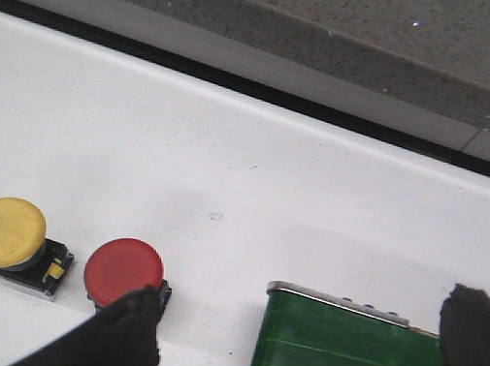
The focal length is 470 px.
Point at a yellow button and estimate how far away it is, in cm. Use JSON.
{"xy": [17, 220], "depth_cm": 24.6}
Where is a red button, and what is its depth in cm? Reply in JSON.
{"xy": [125, 265], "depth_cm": 24.7}
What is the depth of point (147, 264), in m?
0.250
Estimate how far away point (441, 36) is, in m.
0.346
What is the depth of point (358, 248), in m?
0.362
